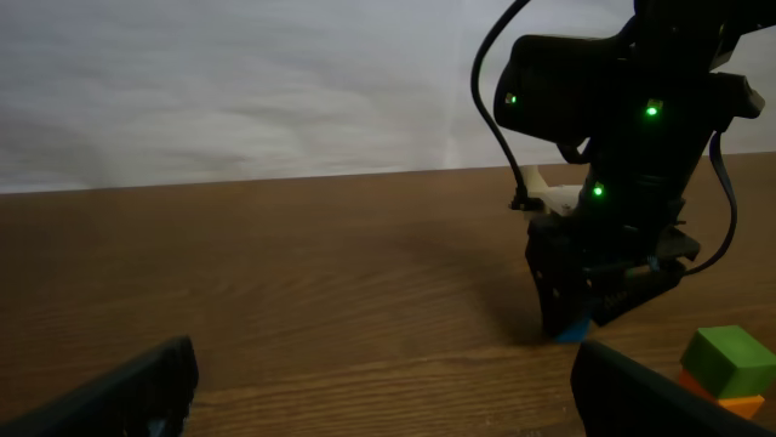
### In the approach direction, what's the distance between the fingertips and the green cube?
Looks like 9.6 centimetres.

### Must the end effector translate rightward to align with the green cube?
Yes

